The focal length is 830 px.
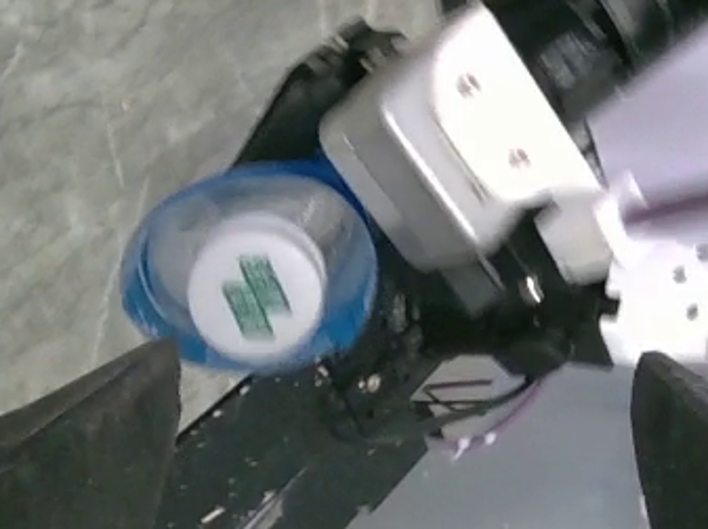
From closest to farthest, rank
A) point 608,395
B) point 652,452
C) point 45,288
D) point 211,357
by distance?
point 652,452 < point 211,357 < point 45,288 < point 608,395

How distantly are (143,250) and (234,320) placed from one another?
3.9cm

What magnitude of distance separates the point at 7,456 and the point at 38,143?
30.5cm

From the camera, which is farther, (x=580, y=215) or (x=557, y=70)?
(x=557, y=70)

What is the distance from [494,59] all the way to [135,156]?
265 millimetres

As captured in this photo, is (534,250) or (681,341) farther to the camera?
(681,341)

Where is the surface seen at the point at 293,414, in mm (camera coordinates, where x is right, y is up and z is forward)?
(-33, -85, 469)

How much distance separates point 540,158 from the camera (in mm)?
183

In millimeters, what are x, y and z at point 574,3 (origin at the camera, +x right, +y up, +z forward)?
(68, 80, 247)

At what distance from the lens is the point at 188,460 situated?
419 mm

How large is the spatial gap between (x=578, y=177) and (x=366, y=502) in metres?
0.36

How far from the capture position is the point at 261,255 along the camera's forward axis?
183 millimetres

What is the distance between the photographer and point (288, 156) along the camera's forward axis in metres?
0.25

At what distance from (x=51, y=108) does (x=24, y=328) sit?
3.86 inches

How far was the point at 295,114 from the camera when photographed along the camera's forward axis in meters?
0.24

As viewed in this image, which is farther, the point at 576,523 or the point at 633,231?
the point at 576,523

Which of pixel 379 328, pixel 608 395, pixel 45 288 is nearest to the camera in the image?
pixel 45 288

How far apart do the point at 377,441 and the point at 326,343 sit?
0.32 meters

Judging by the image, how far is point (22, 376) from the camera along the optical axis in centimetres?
36.4

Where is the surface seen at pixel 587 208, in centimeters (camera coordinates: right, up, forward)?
(5.0, 1.2, 17.2)

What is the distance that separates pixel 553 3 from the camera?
0.25m

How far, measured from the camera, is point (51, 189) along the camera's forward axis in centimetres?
37.7

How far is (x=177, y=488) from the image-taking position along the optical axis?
1.359 feet
